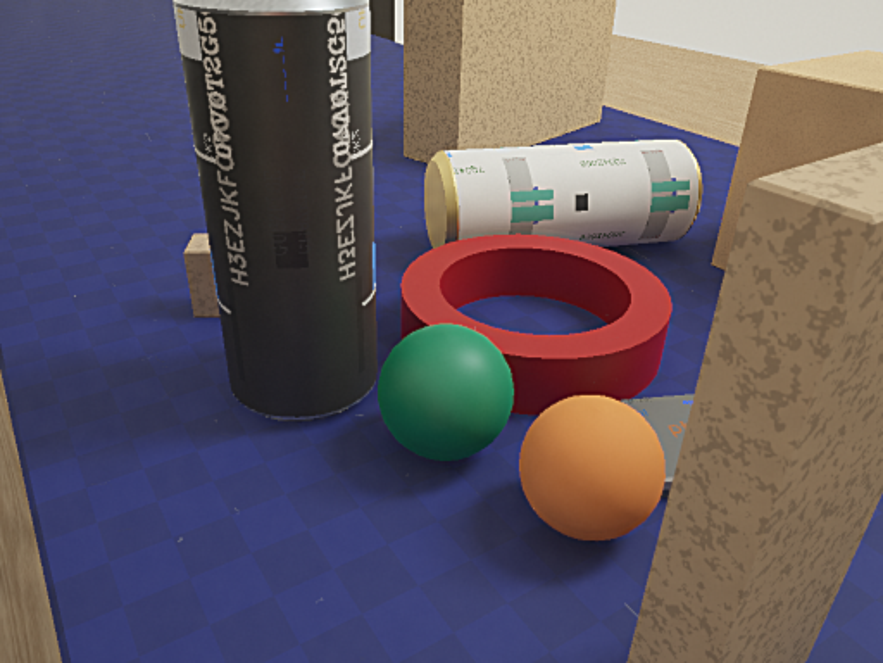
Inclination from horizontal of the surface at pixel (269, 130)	90 deg
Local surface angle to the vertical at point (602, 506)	10 deg
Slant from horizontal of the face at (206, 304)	90 deg
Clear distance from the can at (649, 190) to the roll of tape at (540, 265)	7 mm
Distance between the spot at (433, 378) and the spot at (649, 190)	196 mm
